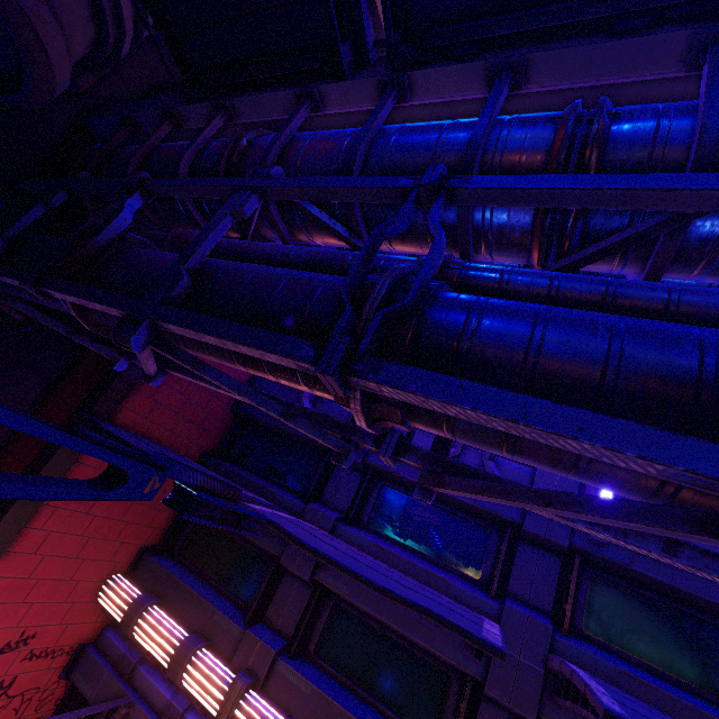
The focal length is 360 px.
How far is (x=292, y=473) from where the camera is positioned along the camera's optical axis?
11.1 meters

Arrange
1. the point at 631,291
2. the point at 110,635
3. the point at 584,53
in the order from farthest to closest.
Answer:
the point at 110,635
the point at 584,53
the point at 631,291

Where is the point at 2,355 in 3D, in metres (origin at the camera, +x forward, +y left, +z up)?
(8.34, 8.28, 0.09)

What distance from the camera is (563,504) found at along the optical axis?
8.11ft

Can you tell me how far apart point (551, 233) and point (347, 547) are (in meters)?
5.86

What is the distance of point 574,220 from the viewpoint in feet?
12.2

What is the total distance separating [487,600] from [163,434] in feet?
29.6

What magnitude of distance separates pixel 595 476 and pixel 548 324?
1152 mm

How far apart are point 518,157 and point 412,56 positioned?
2.29 m

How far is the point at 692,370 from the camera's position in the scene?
7.34ft

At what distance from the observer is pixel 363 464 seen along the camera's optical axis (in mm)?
9984

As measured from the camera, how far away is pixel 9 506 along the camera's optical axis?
7.29 m

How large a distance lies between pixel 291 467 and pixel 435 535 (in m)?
4.67

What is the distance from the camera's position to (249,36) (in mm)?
5852

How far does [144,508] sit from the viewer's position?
1007cm

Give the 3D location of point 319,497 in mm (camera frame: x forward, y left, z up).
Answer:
(10234, 1135, -3918)

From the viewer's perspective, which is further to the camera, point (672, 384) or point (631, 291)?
point (631, 291)

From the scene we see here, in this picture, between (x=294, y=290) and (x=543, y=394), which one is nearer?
(x=543, y=394)

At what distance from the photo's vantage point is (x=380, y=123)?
4.84 meters

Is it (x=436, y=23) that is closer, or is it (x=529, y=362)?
(x=529, y=362)

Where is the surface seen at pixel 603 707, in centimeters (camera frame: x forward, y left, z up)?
(349, -237, -337)

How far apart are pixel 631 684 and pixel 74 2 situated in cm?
1567

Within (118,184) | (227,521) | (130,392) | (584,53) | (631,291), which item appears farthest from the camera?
(130,392)
